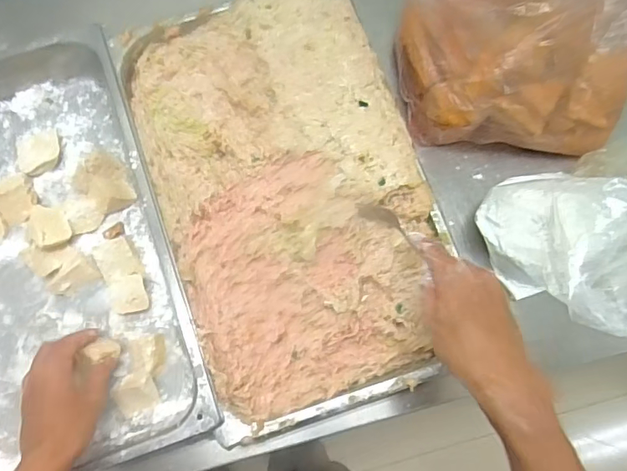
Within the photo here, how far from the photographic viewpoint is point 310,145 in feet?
1.88

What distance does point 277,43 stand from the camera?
0.62 m

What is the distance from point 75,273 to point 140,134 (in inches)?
7.41

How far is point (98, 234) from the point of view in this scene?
2.014ft

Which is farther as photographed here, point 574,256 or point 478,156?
point 478,156

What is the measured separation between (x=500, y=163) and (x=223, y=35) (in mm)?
411

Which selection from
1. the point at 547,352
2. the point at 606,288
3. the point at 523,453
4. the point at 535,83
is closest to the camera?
the point at 523,453

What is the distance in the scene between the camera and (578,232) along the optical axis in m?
0.45

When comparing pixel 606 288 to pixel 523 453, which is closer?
pixel 523 453

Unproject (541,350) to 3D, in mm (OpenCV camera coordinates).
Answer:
(304, 154, 672)

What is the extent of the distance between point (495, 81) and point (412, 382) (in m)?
0.36

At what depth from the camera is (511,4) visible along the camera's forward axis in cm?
57.5

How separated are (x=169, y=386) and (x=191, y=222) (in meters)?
0.20

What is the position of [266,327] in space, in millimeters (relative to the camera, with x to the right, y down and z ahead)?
(-54, 105, 556)

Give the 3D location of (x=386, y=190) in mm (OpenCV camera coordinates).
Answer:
(85, -52, 582)

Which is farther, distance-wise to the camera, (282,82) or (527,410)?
(282,82)

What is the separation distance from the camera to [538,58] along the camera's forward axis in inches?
23.09

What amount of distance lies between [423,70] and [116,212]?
42.7cm

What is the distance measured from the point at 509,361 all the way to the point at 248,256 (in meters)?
0.31

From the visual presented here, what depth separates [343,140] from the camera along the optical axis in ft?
1.93

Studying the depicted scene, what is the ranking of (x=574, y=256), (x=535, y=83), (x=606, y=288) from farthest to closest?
1. (x=535, y=83)
2. (x=606, y=288)
3. (x=574, y=256)

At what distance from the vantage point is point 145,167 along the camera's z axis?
57.9cm

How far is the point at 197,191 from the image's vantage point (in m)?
0.57
